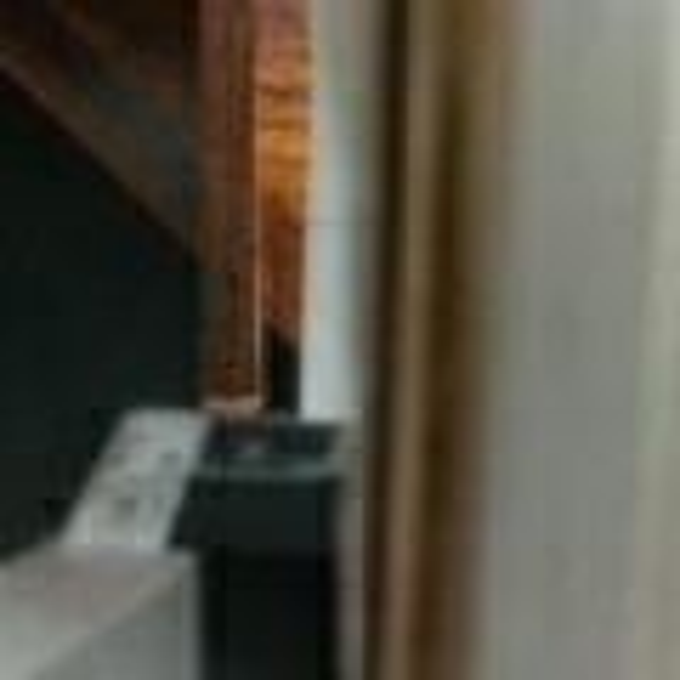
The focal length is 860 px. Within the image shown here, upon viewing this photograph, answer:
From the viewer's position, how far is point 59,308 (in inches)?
24.16

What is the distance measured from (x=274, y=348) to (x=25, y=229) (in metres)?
0.193

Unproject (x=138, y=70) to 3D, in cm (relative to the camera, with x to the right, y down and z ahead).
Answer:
(-9.5, -12.3, 35.9)

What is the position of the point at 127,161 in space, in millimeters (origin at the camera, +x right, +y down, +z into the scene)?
(-98, -84, 352)

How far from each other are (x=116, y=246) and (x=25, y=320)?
0.269 ft

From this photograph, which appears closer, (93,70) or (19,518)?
(93,70)

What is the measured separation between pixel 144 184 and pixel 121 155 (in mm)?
15

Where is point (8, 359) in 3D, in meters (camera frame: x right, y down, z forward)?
(-0.254, -0.005, 0.612)

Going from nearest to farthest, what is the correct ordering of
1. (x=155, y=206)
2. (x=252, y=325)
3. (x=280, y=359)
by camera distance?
(x=252, y=325) → (x=155, y=206) → (x=280, y=359)

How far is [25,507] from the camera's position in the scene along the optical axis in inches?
24.38

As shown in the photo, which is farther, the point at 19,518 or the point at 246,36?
the point at 19,518

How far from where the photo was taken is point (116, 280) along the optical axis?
61.5 centimetres

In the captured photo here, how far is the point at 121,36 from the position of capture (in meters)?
0.361

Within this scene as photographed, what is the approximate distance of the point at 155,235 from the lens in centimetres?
61.4

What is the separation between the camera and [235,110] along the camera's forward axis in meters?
0.191

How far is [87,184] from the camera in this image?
0.610m

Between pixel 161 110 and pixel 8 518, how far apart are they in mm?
379

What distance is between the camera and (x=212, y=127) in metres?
0.190

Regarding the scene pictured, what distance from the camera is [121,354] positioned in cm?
61.8

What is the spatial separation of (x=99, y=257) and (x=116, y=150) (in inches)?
10.84

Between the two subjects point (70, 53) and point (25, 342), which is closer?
point (70, 53)

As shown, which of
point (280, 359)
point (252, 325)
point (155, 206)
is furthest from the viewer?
point (280, 359)

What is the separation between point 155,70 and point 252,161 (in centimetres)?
19.6
